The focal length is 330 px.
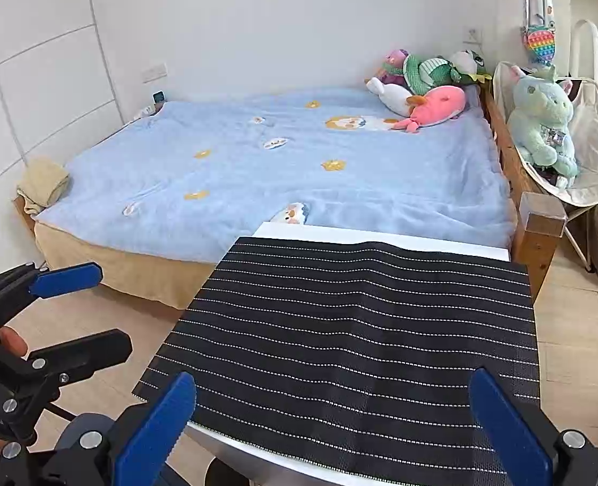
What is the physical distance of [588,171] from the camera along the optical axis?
0.846 m

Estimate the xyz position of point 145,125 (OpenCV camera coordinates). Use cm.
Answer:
(-86.4, -66.8, 162.7)

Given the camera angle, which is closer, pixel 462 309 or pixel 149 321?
pixel 462 309

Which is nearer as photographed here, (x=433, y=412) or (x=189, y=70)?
(x=433, y=412)

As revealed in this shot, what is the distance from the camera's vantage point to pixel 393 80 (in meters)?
1.251

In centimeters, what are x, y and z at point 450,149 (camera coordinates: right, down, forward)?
(42.5, -27.7, 85.0)

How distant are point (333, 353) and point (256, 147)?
91.0 cm

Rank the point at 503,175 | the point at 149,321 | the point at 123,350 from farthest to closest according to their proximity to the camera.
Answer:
the point at 149,321 → the point at 503,175 → the point at 123,350

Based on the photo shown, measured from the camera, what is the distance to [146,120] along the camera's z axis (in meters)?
1.676

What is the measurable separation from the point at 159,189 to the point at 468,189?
83.9cm

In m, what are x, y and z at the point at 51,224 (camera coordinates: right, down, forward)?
(-1.026, -0.108, 1.085)

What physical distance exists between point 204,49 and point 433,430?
201.2cm

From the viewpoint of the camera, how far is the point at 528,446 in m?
0.056

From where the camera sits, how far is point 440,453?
21.8 centimetres

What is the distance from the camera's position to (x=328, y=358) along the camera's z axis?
0.321 metres

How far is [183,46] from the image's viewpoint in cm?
165.1

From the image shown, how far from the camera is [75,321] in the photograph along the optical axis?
3.914 feet

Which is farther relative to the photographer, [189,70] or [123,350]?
[189,70]

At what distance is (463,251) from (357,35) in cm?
132.5

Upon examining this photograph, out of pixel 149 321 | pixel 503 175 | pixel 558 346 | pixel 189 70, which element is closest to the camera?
pixel 503 175

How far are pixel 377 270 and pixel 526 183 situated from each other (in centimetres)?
34.9

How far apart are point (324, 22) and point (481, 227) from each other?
134.0 cm

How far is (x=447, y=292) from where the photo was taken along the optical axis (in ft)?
1.176
